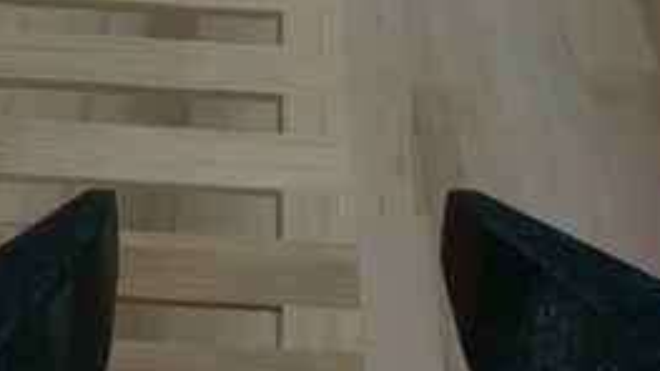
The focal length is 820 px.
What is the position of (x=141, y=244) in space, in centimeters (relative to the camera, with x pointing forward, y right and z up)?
(16.8, -3.9, -1.2)

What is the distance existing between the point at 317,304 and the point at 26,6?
107mm

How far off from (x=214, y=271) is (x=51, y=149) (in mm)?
46

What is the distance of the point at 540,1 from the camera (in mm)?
473

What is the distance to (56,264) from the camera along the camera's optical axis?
0.079m

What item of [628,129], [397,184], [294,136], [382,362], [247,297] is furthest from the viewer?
[628,129]

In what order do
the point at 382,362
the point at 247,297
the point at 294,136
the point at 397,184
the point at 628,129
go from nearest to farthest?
the point at 247,297 < the point at 294,136 < the point at 382,362 < the point at 397,184 < the point at 628,129

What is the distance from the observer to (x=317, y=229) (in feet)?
0.581

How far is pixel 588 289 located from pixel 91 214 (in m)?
0.054

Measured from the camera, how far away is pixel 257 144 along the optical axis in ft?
0.608

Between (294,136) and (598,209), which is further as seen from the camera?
(598,209)

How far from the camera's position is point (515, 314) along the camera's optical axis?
9.2 cm

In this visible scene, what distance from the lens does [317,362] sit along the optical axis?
0.536ft

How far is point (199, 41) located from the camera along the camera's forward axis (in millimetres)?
210

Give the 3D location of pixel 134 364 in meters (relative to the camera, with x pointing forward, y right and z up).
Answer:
(0.156, -0.038, -0.034)

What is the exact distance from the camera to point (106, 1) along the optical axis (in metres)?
0.202

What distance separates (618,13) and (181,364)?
39.4 cm

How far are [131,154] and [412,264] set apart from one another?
21.6 cm

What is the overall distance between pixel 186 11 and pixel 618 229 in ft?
0.875

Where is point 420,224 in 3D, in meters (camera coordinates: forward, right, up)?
(0.386, 0.040, -0.017)

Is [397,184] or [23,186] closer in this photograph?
[23,186]

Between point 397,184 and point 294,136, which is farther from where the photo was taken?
point 397,184

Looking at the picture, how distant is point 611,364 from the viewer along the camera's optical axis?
7.6 centimetres
